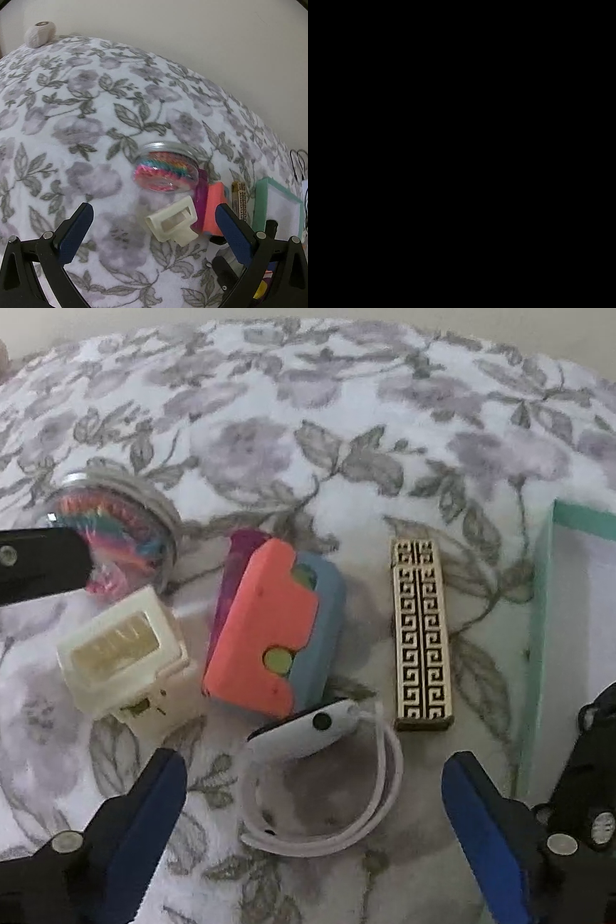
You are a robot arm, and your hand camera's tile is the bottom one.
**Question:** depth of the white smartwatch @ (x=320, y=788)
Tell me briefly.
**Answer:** From the lens, the white smartwatch @ (x=320, y=788) is about 6.0 in away.

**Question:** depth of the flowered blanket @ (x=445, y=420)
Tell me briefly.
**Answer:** From the lens, the flowered blanket @ (x=445, y=420) is about 9.6 in away.

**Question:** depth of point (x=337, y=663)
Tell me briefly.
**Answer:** From the lens, point (x=337, y=663) is about 7.0 in away.

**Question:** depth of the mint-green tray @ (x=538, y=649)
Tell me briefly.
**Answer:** From the lens, the mint-green tray @ (x=538, y=649) is about 5.8 in away.

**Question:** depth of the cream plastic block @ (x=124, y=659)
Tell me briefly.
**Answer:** From the lens, the cream plastic block @ (x=124, y=659) is about 6.3 in away.

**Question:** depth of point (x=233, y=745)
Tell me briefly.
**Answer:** From the lens, point (x=233, y=745) is about 6.5 in away.

